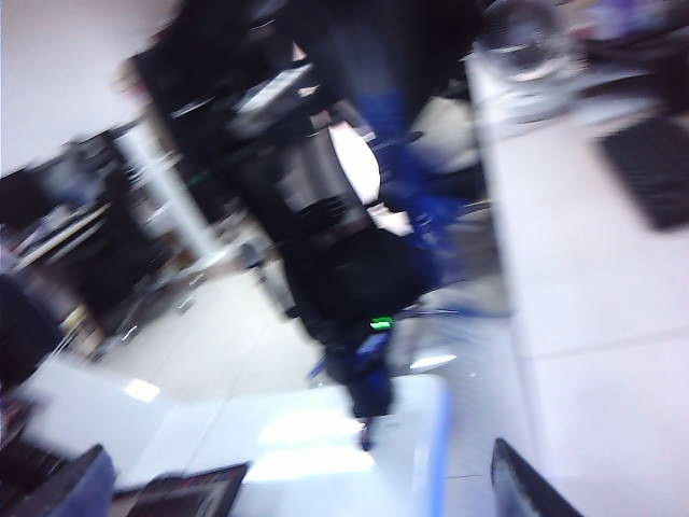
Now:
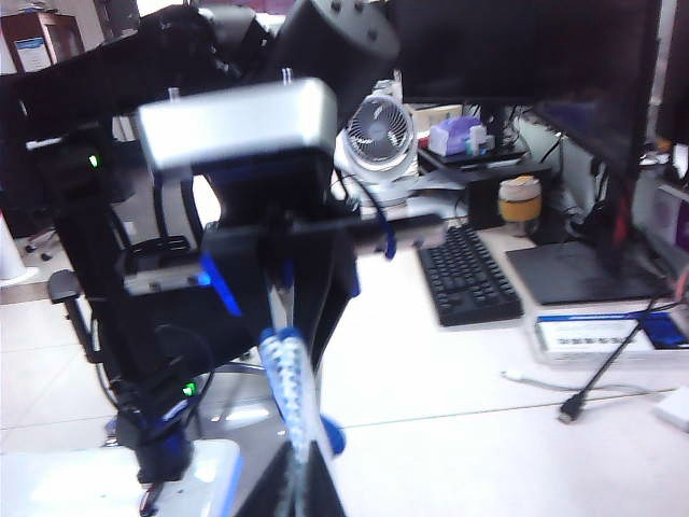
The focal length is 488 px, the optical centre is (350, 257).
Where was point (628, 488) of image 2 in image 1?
out of view
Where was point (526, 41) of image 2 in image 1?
out of view
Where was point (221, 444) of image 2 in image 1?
[421, 378]
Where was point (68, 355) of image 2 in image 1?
[267, 317]
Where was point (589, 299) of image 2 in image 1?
out of view
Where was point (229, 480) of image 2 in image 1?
[437, 412]
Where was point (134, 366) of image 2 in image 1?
[327, 307]
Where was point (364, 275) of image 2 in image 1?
[541, 192]
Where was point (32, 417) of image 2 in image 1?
[248, 374]
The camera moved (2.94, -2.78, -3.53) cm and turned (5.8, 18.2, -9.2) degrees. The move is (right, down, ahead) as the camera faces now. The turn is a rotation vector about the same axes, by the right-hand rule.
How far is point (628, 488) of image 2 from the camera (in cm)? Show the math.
In image 1: out of view, so can't triangulate
Depth ≈ 49.7 cm
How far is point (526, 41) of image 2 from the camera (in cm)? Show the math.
In image 1: out of view, so can't triangulate
Depth ≈ 110.6 cm
